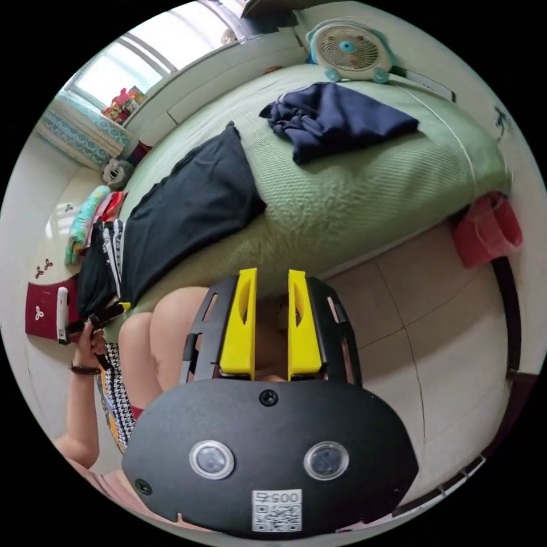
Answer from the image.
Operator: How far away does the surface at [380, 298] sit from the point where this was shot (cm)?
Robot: 56.4
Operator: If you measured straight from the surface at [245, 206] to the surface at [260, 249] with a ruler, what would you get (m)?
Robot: 0.069
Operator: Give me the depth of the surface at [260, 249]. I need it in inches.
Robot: 9.5
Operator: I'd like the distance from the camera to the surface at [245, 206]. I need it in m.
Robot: 0.224
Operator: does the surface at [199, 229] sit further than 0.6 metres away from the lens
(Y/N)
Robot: N
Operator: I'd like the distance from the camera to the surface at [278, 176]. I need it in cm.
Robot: 22.5
